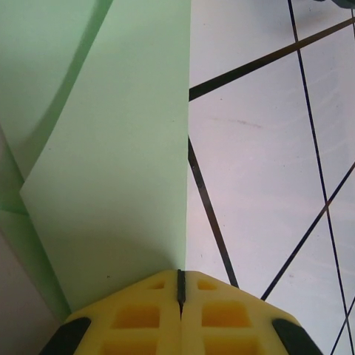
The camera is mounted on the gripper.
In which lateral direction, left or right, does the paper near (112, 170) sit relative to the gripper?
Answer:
Left.
